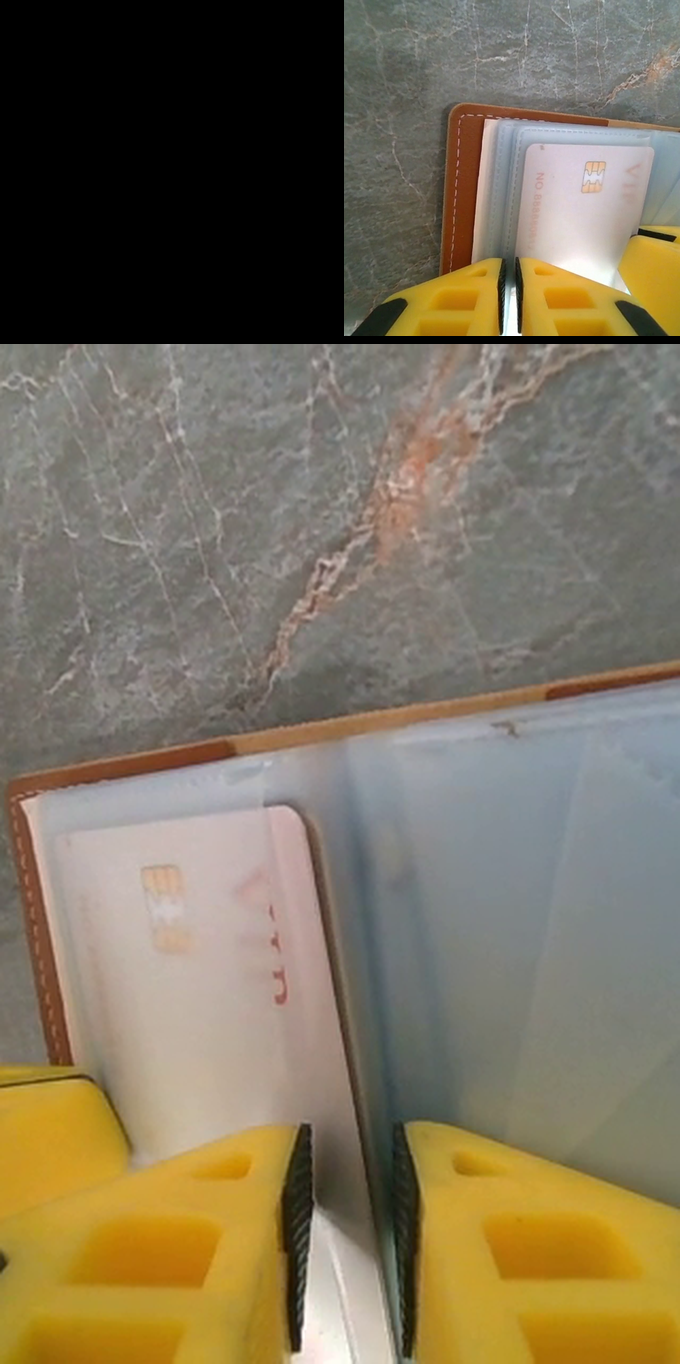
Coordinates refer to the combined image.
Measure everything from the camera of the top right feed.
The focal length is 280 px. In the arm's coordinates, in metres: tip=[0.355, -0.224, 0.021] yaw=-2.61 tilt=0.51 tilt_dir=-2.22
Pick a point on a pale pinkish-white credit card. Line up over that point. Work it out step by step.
Pale pinkish-white credit card: at (587, 211)
Spot straight below the gripper: (509, 270)
Offset right in the image: about 0.028 m
Offset up in the image: about 0.018 m
Image right, in the arm's axes = (cos(yaw), sin(yaw)) = (cos(-2.61), sin(-2.61)) = (-0.862, -0.507)
Image up, in the arm's axes = (-sin(yaw), cos(yaw)) = (0.507, -0.862)
Move = offset right * image right + offset up * image up = 0.028 * (-0.862, -0.507) + 0.018 * (0.507, -0.862) = (-0.015, -0.030) m
New position = tip + move = (0.355, -0.224) + (-0.015, -0.030) = (0.340, -0.254) m
Distance to move = sqrt((-0.015)^2 + (-0.030)^2) = 0.034 m
Lined up to begin with (within 0.02 m)? 0.034 >= 0.02, so no
